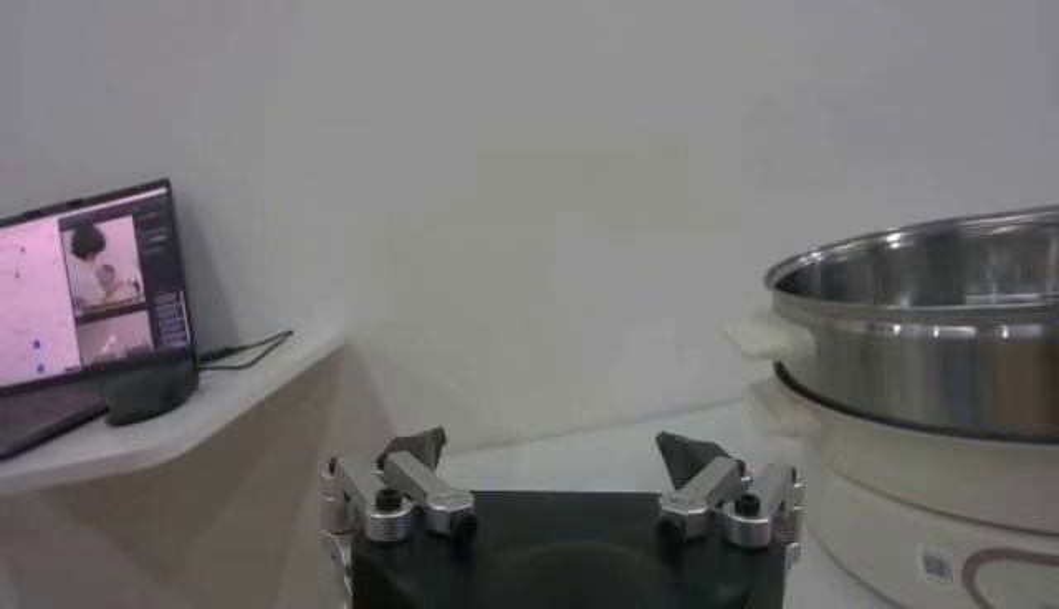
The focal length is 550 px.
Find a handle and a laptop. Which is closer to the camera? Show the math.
Handle: pixel (770, 340), depth ≈ 37.7 cm
Laptop: pixel (93, 292), depth ≈ 74.9 cm
Depths: 37.7 < 74.9
Closer to the camera: handle
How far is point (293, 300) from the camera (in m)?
0.774
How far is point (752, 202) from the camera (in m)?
0.678
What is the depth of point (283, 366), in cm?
63.0
